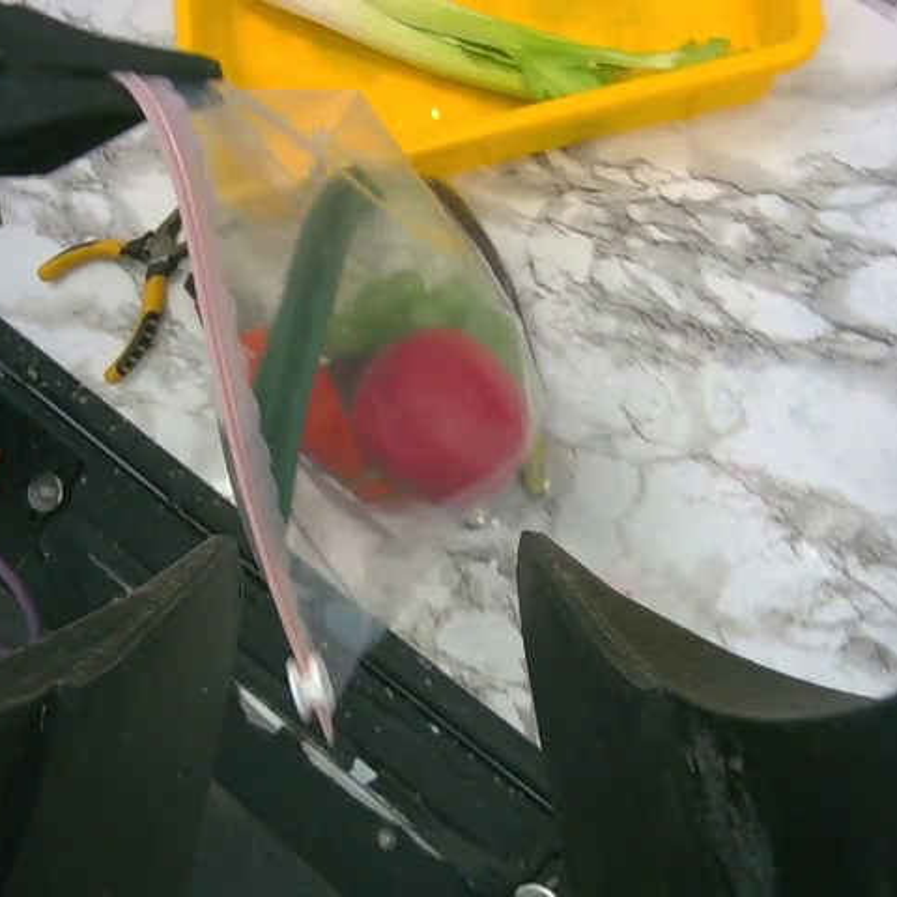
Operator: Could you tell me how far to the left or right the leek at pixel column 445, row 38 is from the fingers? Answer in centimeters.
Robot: 3.4 centimeters right
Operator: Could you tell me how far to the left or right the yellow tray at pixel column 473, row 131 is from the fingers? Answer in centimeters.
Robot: 4.7 centimeters right
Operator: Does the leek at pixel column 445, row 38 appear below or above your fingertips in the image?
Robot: Above
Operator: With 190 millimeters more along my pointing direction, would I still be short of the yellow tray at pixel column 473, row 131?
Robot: Yes
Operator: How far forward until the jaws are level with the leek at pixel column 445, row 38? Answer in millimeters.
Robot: 423 millimeters
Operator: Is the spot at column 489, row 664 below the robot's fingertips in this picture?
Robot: Yes
